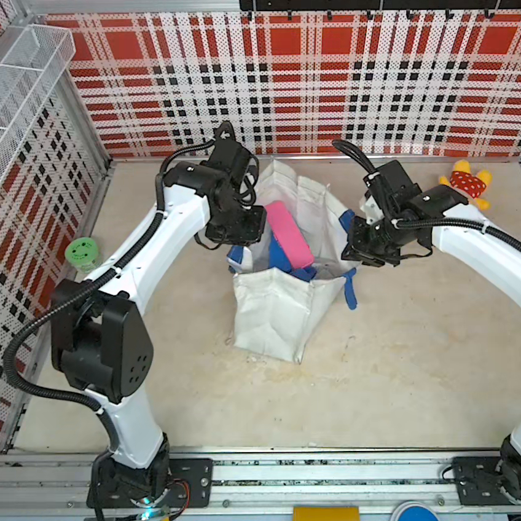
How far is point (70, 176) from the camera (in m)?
1.126
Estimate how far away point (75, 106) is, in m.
1.093
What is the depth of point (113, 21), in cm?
96.0
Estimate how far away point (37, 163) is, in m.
0.982
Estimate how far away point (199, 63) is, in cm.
105.2
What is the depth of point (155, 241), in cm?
53.4
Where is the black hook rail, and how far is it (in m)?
(399, 6), 0.926 m
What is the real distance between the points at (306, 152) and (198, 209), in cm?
72.6
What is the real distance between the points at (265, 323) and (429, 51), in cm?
70.5
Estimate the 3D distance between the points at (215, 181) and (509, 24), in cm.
76.5
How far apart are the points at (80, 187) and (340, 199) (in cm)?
72.8
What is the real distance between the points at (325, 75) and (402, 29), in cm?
20.4
